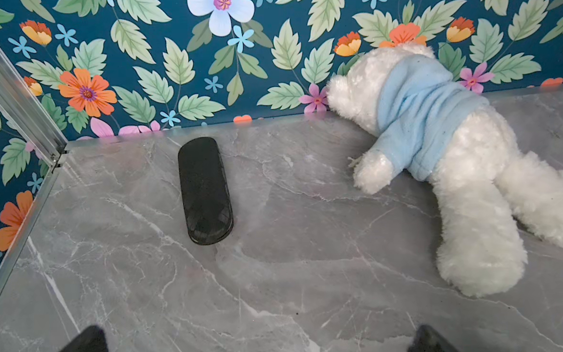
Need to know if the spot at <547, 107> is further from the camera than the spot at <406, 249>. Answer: Yes.
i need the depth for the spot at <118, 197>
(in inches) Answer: 18.1 in.
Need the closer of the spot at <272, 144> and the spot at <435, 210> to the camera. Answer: The spot at <435, 210>.
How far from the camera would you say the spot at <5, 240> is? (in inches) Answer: 18.4 in.
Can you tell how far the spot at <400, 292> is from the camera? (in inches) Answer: 13.8 in.
